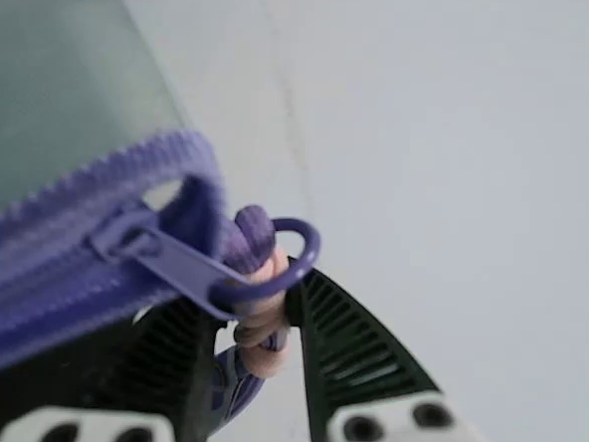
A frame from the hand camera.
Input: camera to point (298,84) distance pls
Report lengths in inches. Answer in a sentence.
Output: The distance from the camera to point (298,84) is 21.2 inches.
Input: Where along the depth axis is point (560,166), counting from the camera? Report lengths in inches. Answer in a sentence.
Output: The image puts point (560,166) at a depth of 20.8 inches.
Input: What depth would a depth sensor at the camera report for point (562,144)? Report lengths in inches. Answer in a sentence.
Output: The z-distance from the camera to point (562,144) is 21.1 inches.
